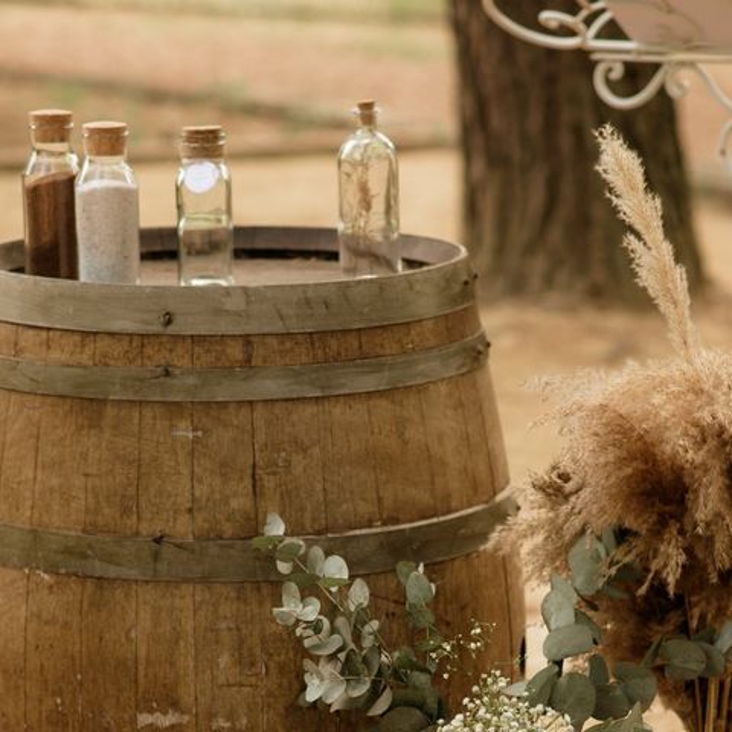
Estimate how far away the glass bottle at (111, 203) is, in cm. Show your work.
Edges: (104, 121), (110, 283)
Real size ≈ 25.7 cm
Size in pixels = √((110 - 104)² + (283 - 121)²) = 162 px
Focal length ≈ 3490 px
Depth = focal length · real size / size in pixels = 3490 · 25.7 / 162 = 553.7 cm
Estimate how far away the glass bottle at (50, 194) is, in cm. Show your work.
Edges: (51, 109), (48, 277)
Real size ≈ 27.5 cm
Size in pixels = √((51 - 48)² + (277 - 109)²) = 168 px
Depth = focal length · real size / size in pixels = 3490 · 27.5 / 168 = 571.3 cm
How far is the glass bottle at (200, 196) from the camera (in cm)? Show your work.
Edges: (201, 125), (207, 285)
Real size ≈ 26.1 cm
Size in pixels = √((207 - 201)² + (285 - 125)²) = 160 px
Depth = focal length · real size / size in pixels = 3490 · 26.1 / 160 = 569.3 cm
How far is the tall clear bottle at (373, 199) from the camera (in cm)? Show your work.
Edges: (365, 101), (369, 276)
Real size ≈ 29.4 cm
Size in pixels = √((369 - 365)² + (276 - 101)²) = 175 px
Depth = focal length · real size / size in pixels = 3490 · 29.4 / 175 = 586.3 cm
